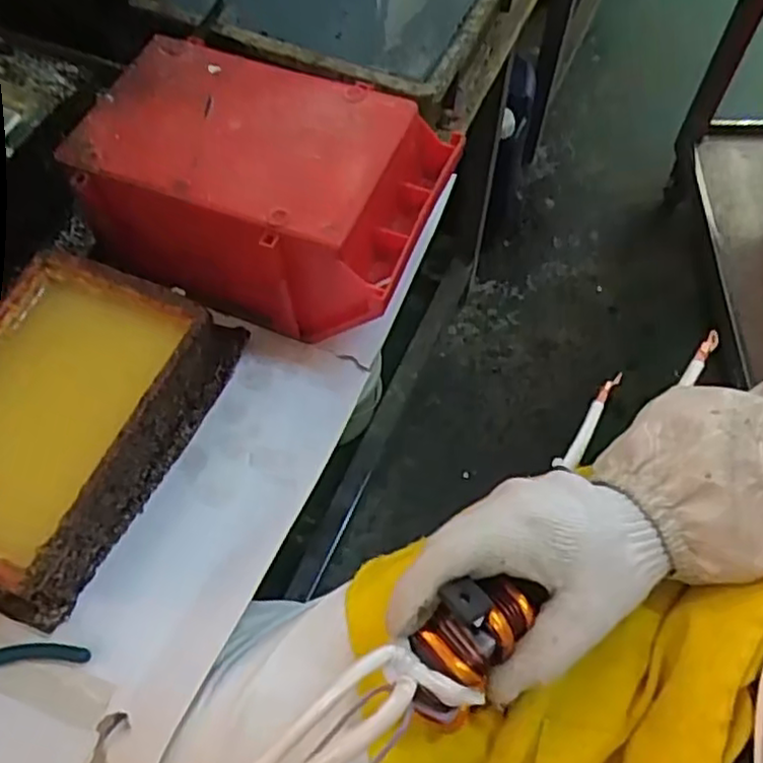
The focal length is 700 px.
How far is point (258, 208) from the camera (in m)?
0.447
